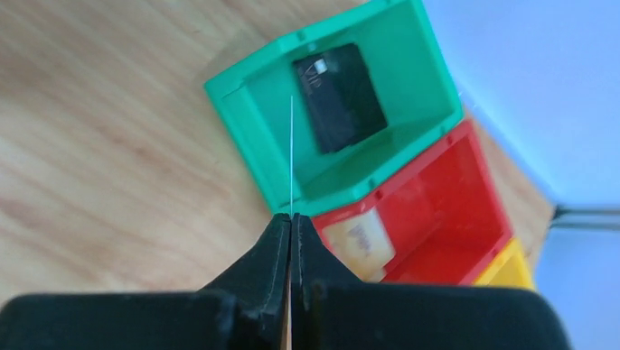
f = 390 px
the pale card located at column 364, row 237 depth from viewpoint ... 364 millimeters
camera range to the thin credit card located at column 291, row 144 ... 333 millimeters
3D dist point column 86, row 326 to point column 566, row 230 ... 678 millimeters
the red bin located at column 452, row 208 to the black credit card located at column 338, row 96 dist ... 160 millimeters
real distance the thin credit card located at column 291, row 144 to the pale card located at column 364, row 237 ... 112 millimeters
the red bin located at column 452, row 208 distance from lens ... 392 millimeters
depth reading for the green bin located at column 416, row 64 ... 338 millimeters
